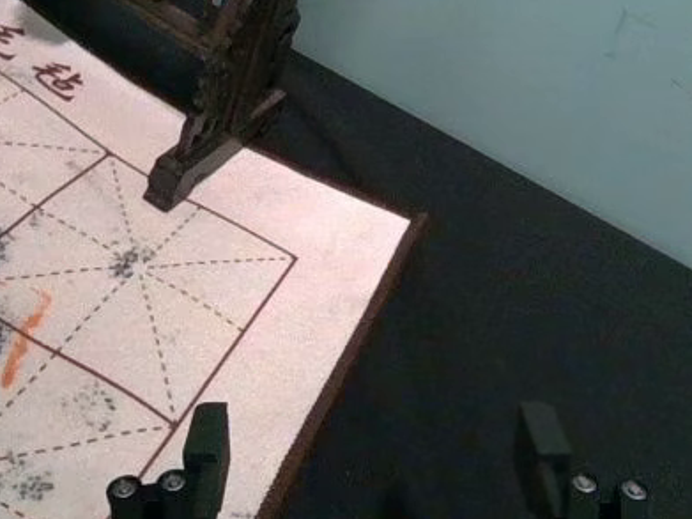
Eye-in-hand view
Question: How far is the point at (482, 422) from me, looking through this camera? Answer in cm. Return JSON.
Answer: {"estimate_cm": 28.8}

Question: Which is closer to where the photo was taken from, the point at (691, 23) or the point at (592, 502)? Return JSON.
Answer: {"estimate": "point at (592, 502)"}

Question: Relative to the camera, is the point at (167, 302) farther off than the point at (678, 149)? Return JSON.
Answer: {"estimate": false}

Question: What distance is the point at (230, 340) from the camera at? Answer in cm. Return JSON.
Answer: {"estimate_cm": 27.6}

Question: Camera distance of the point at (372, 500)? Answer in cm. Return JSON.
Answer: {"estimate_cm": 25.1}

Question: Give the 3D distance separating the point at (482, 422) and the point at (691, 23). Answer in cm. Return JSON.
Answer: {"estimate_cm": 23.0}

